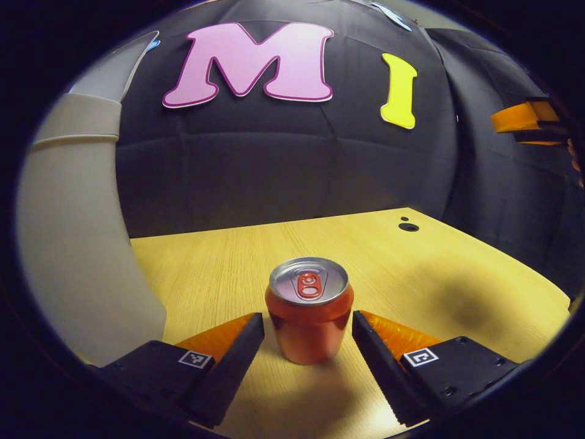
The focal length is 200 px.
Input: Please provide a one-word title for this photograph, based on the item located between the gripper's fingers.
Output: Can
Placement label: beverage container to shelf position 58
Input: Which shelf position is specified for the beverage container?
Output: Shelf position 58
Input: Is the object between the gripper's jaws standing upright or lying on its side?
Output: It is standing upright.
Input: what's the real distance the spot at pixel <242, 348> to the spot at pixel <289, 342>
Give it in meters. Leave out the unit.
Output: 0.047
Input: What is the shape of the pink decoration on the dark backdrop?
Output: It is shaped like the capital letter M.
